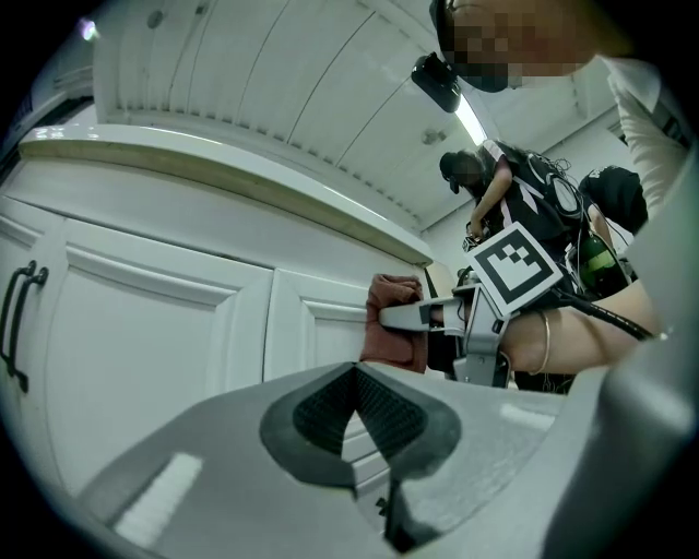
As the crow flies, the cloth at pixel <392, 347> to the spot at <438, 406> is 15cm.
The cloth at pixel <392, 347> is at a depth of 19cm.
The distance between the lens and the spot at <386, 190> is 251cm.
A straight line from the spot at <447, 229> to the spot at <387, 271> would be 308cm long.
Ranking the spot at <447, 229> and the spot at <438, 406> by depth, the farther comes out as the spot at <447, 229>.
